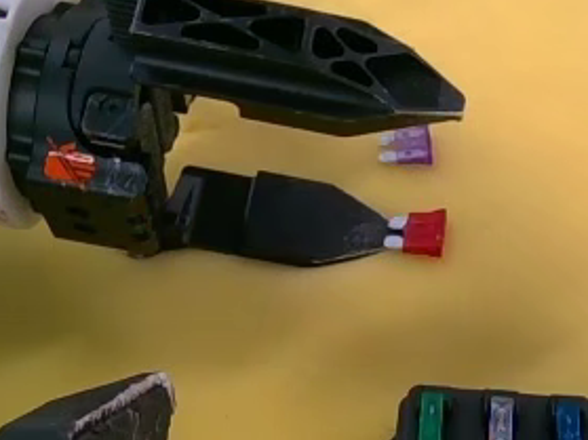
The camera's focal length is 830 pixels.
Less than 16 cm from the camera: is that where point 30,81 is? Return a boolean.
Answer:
False
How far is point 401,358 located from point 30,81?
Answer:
Roughly 11.7 cm.
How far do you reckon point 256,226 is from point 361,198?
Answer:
Roughly 3.7 cm.
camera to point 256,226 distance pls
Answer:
Roughly 26.2 cm.
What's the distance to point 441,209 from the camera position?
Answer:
Roughly 26.4 cm.
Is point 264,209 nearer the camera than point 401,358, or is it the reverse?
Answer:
Point 401,358.
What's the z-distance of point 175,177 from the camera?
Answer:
Roughly 28.6 cm.
